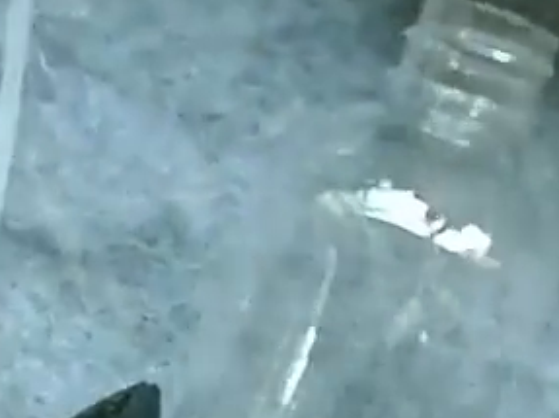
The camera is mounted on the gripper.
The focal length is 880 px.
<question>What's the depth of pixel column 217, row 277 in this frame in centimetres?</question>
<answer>14.0 cm</answer>
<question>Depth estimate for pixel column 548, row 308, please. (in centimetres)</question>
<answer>13.2 cm</answer>
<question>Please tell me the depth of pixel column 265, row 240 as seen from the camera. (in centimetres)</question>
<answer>13.9 cm</answer>
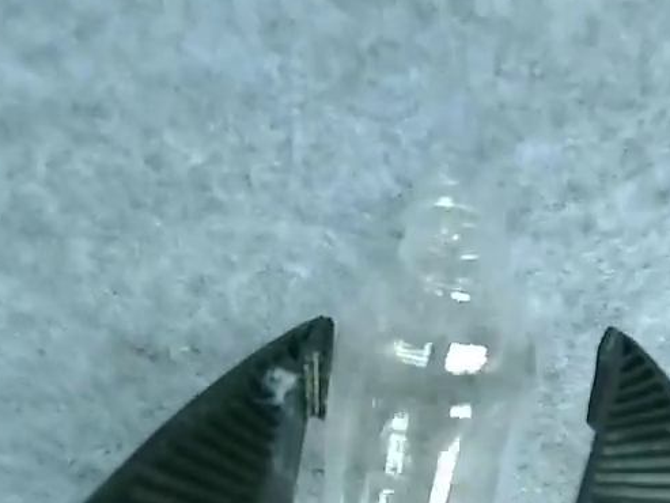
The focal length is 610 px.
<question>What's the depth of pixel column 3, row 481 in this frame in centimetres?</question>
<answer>19.5 cm</answer>
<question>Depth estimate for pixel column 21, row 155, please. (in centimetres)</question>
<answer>13.8 cm</answer>
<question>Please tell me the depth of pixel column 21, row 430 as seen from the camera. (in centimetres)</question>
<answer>18.2 cm</answer>
